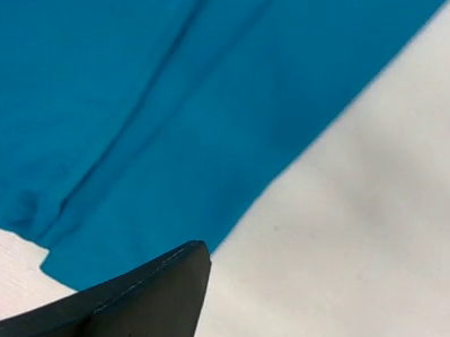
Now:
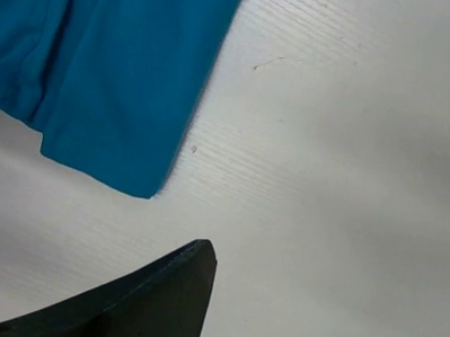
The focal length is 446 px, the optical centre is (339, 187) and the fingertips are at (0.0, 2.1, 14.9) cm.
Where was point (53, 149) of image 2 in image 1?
[56, 267]
